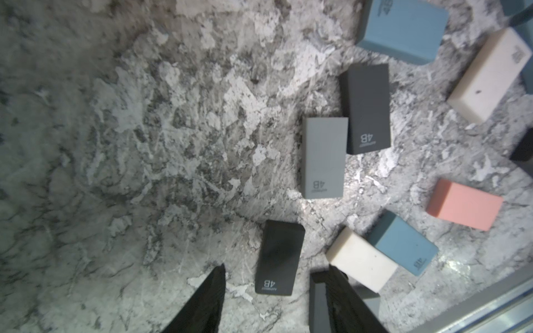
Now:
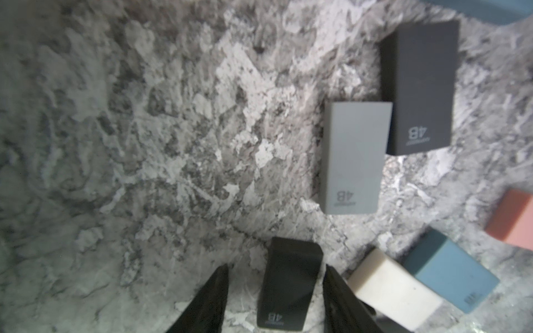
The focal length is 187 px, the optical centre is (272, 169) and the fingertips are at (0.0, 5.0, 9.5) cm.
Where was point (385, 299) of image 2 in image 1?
[354, 266]
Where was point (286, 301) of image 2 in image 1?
[278, 271]
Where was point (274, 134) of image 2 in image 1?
[266, 140]
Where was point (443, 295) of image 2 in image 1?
[397, 261]
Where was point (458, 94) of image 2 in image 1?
[396, 111]
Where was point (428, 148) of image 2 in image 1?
[375, 149]
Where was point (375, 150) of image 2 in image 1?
[338, 151]
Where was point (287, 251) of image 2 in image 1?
[278, 231]
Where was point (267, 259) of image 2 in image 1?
[262, 238]
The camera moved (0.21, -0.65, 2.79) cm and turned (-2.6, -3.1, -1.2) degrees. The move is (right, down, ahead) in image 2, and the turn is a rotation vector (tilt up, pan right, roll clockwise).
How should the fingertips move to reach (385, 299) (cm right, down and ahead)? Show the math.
Same point in image 1: (354, 266)
Lens distortion: small
Without the rotation = (354, 266) rotated by (2.6, 3.1, 1.2) degrees = (362, 260)
Disparity in y = 260 - 299 = -39 px
Pixels from centre = 260 - 169 = 91 px
Depth = (focal length · move down - pixels from centre · move ahead) / disparity = (187 · (-0.65) - 91 · 2.79) / (-39) = (-121.55 - 253.89) / (-39) = -375.44 / (-39) = 9.6 cm
Right of the camera ≈ 5.8 cm
Down from the camera ≈ 6.3 cm
From the fingertips = (right, down, depth) - fingertips = (5.8, 6.3, 9.6) - (0.0, 5.0, 9.5) = (5.8, 1.3, 0.1) cm
Between the fingers? no
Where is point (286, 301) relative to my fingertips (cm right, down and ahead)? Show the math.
Same point in image 1: (278, 271)
Lens distortion: small
Without the rotation = (278, 271) rotated by (2.6, 3.1, 1.2) degrees = (286, 261)
Disparity in y = 261 - 301 = -40 px
Pixels from centre = 261 - 169 = 92 px
Depth = (focal length · move down - pixels from centre · move ahead) / disparity = (187 · (-0.65) - 92 · 2.79) / (-40) = (-121.55 - 256.68) / (-40) = -378.23 / (-40) = 9.5 cm
Right of the camera ≈ 0.7 cm
Down from the camera ≈ 6.2 cm
From the fingertips = (right, down, depth) - fingertips = (0.7, 6.2, 9.5) - (0.0, 5.0, 9.5) = (0.7, 1.2, 0.0) cm
Between the fingers? maybe
